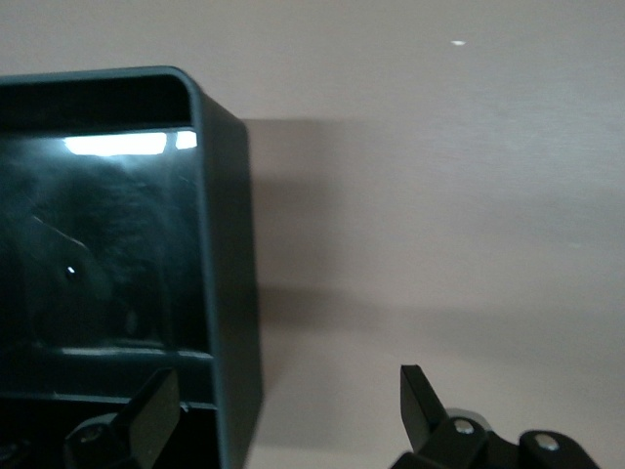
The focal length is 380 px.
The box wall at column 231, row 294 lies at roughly 208 mm from the camera.
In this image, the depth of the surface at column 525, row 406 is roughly 271 mm.
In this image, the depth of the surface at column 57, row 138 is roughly 278 mm.
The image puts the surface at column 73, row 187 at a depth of 282 mm.
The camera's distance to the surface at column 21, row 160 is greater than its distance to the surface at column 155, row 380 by 149 mm.
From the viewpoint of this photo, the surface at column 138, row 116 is 248 mm away.
